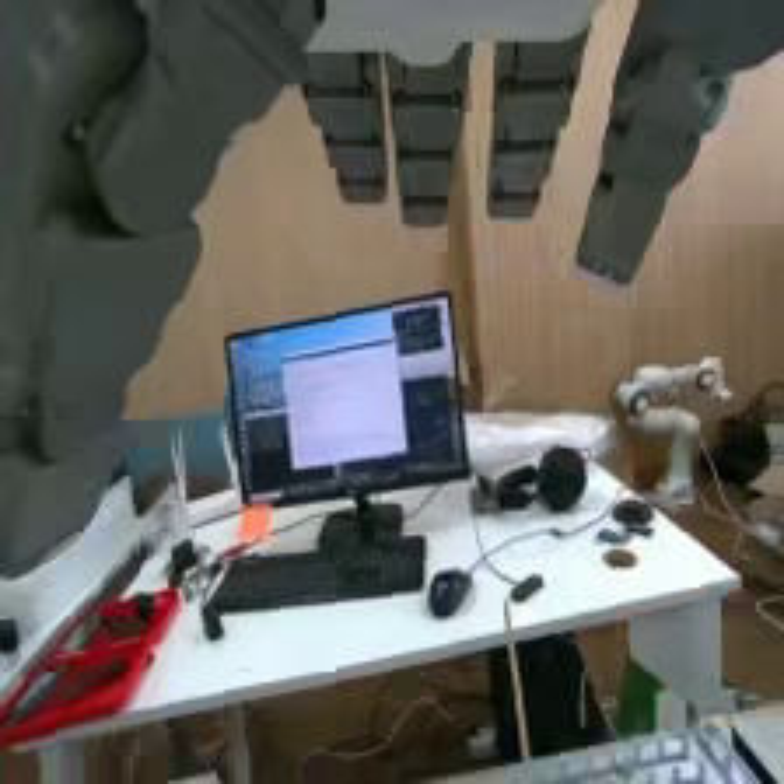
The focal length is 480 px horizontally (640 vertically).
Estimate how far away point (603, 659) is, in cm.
176.6
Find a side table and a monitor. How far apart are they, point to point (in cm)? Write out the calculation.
Side table: pixel (281, 656), depth ≈ 81.3 cm
Monitor: pixel (351, 393), depth ≈ 112.1 cm
Difference across the image ≈ 34.7 cm
Depth difference = 112.1 - 81.3 = 30.8 cm
Straight-line distance = √(difference across the image² + depth difference²) = √(34.7² + 30.8²) = 46.4 cm
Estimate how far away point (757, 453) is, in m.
2.694
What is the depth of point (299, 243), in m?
2.682
